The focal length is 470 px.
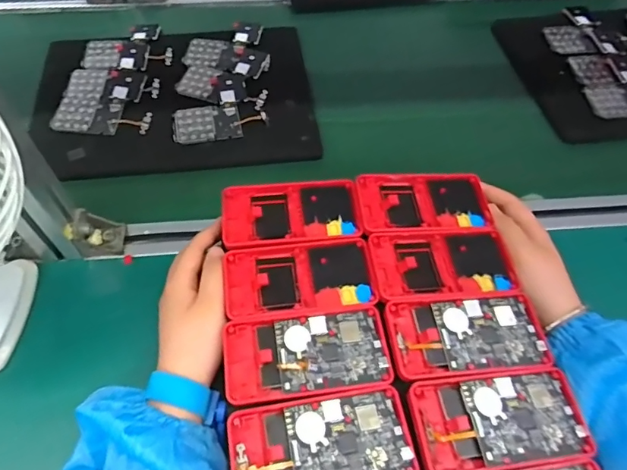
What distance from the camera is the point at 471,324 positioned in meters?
0.382

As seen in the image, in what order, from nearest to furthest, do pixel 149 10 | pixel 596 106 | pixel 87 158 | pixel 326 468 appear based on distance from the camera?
pixel 326 468, pixel 87 158, pixel 596 106, pixel 149 10

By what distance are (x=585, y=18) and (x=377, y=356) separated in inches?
25.39

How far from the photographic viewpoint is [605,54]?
668mm

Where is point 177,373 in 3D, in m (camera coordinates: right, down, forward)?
(-0.103, 0.104, 0.355)

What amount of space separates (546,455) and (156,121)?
50.7 cm

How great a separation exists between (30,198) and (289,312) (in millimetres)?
240

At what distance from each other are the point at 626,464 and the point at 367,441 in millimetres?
185

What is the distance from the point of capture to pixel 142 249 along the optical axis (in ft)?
1.573

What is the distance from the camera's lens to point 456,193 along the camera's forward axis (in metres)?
0.447

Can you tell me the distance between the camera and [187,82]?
0.599 metres

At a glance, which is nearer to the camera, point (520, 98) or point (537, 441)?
point (537, 441)

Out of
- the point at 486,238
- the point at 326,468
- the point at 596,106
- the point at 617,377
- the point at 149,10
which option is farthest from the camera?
the point at 149,10

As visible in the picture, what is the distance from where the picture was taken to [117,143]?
543 millimetres

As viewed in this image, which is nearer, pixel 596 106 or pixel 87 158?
pixel 87 158

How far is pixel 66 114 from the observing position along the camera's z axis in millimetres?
555

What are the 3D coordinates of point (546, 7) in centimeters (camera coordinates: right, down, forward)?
(36.2, -35.6, 73.3)

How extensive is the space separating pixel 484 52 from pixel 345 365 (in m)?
0.551

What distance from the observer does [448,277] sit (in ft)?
1.342

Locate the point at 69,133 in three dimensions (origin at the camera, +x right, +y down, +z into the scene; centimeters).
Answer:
(-29.2, -12.2, 54.4)

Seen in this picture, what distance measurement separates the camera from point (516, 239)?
0.424m

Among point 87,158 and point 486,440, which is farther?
point 87,158
